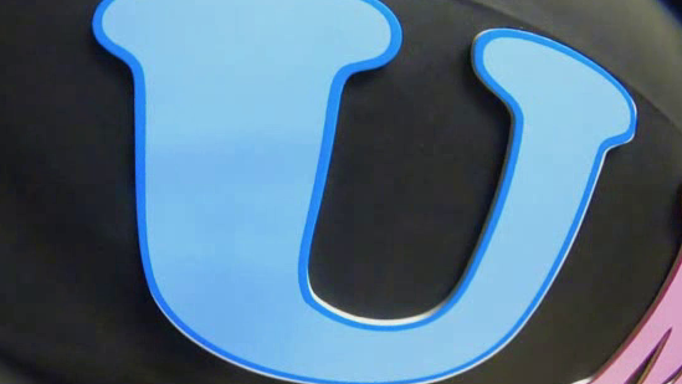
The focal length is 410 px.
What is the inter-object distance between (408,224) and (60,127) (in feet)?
0.785

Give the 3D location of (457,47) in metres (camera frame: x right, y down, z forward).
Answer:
(0.076, -0.097, 0.216)

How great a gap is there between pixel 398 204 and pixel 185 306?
0.173 meters

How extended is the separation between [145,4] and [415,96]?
16.3 cm

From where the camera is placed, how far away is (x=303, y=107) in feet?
0.735

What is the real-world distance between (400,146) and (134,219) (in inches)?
7.18

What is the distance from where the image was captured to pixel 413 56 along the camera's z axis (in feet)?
0.713

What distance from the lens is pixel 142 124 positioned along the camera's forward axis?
0.221 metres

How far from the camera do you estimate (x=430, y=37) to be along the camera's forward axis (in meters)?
0.214

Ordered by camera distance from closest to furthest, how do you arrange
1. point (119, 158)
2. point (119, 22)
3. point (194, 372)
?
point (119, 22)
point (119, 158)
point (194, 372)

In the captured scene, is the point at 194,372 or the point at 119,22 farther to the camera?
the point at 194,372

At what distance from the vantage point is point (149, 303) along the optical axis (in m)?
0.272

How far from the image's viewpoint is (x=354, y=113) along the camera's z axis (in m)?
0.227

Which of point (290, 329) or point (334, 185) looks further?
point (290, 329)

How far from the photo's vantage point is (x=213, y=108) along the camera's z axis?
0.221 m

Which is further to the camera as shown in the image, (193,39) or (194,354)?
(194,354)

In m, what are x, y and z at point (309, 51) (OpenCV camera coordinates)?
(-0.010, -0.089, 0.214)

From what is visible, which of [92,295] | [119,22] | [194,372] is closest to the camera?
[119,22]

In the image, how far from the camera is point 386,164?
0.238m

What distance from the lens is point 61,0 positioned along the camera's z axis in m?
0.191

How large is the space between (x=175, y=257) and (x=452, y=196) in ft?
0.625

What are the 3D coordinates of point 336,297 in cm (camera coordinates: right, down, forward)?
(-0.2, 8.1, 26.7)

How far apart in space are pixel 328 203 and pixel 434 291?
10.2 centimetres
